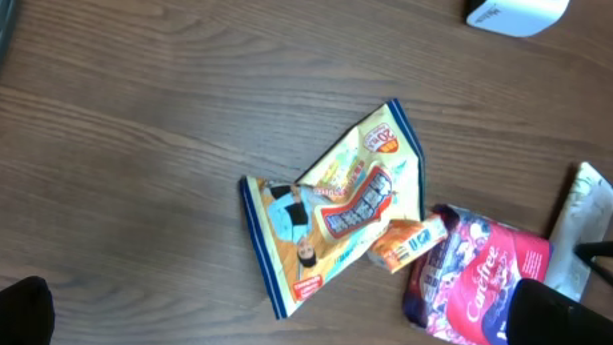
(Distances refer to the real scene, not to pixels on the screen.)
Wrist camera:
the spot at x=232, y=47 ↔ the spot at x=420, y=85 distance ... 0.22 metres
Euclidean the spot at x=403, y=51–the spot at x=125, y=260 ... 0.38 metres
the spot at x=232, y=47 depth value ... 0.45 metres
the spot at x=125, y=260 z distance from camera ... 0.43 metres
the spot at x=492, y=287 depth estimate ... 0.46 metres
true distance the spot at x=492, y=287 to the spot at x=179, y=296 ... 0.32 metres
